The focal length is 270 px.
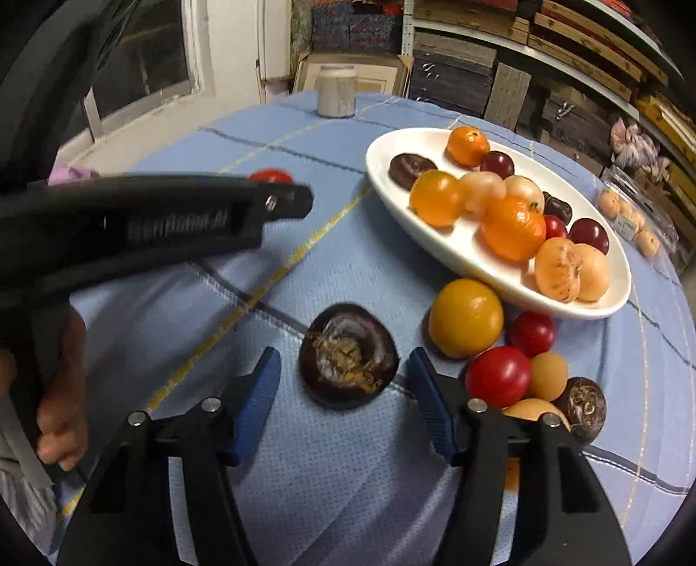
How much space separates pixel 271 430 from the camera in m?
0.103

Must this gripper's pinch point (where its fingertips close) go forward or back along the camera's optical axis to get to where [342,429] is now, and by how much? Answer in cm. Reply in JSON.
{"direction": "back", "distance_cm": 2.4}

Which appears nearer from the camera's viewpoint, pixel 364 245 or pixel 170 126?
pixel 364 245

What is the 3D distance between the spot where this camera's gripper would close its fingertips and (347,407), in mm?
26

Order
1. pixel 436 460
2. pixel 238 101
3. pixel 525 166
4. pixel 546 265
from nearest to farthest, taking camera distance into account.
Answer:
pixel 436 460 → pixel 546 265 → pixel 525 166 → pixel 238 101

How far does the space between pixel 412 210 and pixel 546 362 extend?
121 millimetres

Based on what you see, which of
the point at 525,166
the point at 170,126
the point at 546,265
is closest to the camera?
the point at 546,265

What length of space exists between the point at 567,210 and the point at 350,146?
9.69 inches

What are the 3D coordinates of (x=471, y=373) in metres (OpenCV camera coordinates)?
(0.057, 0.039, 0.105)

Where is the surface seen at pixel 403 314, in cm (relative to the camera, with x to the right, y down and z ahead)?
(3.2, 1.5, 14.2)

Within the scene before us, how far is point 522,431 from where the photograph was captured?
0.064 meters

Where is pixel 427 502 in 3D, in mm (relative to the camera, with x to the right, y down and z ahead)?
(36, 92, 83)

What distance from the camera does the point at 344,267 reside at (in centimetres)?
16.2

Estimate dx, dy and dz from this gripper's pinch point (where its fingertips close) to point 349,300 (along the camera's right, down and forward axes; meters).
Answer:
(0.002, -0.029, 0.018)

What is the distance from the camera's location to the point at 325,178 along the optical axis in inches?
9.10

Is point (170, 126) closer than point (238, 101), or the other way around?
point (170, 126)

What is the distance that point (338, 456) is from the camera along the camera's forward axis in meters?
0.097

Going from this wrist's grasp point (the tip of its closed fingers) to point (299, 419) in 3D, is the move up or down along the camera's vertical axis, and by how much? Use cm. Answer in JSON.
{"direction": "down", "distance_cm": 2.2}

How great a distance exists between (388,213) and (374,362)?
128mm

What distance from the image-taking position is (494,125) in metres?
0.425

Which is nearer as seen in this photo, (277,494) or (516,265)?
(277,494)

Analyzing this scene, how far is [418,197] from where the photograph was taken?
6.16 inches

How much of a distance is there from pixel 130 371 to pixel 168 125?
4.184ft

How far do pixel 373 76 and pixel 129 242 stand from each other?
1395mm

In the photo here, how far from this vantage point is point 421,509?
8.1 cm

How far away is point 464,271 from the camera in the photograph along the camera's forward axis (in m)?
0.122

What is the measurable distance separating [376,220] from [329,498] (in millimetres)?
176
